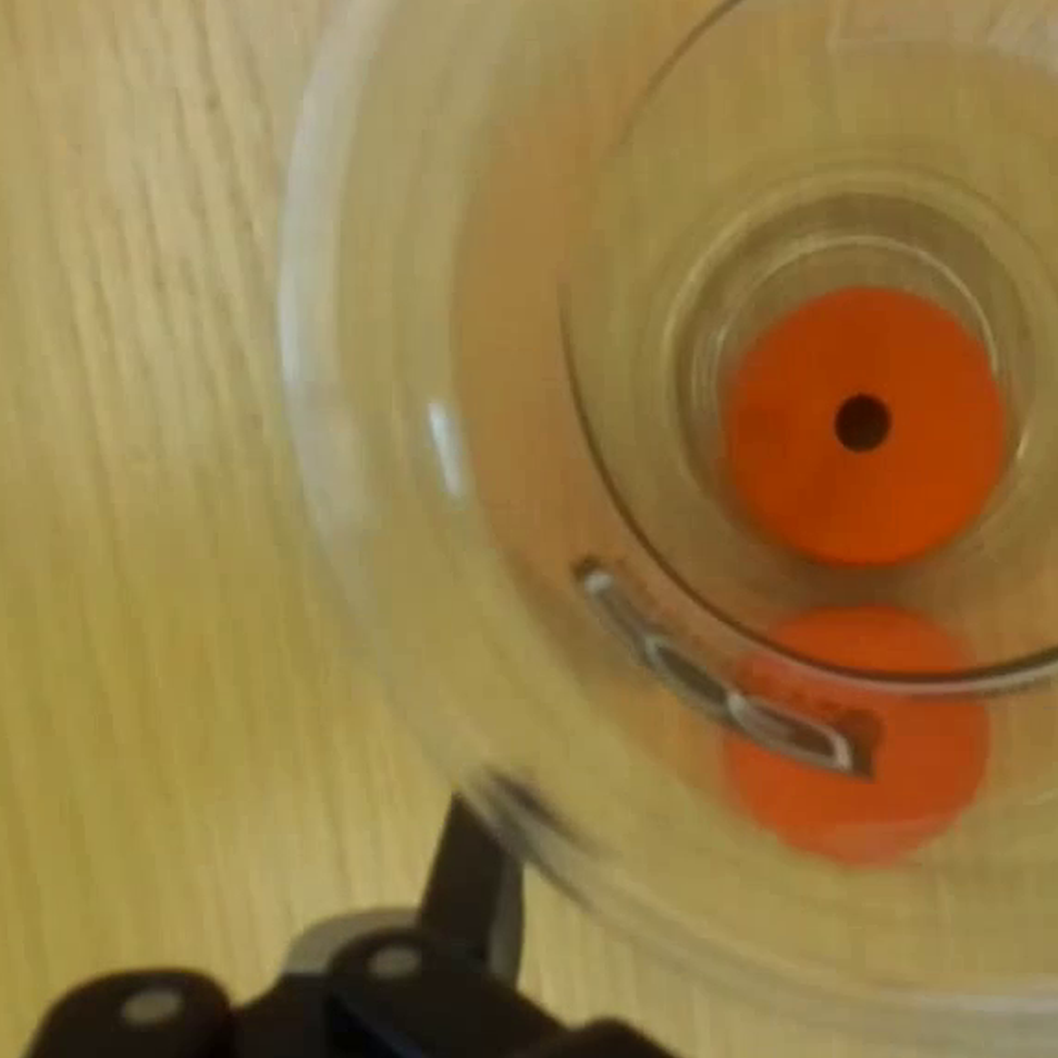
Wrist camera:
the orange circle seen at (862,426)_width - 4 cm
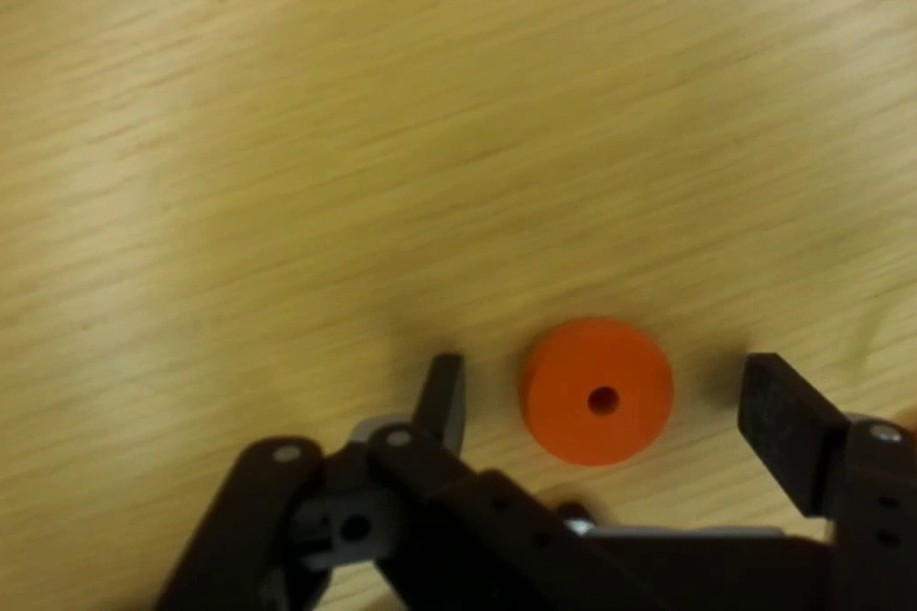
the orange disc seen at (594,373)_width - 4 cm
